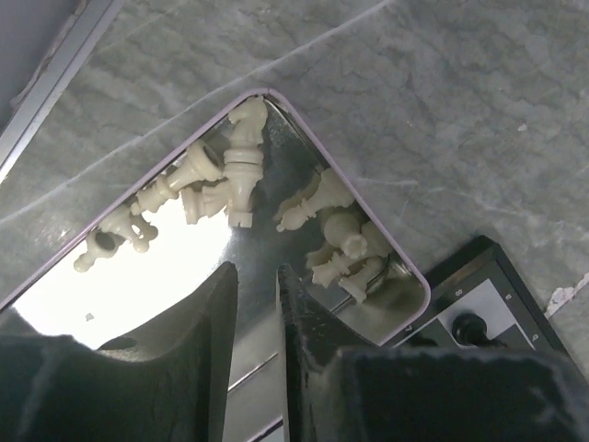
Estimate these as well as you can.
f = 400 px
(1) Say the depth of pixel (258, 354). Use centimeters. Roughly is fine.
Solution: 22 centimeters
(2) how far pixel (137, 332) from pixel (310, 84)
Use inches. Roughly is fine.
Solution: 6 inches
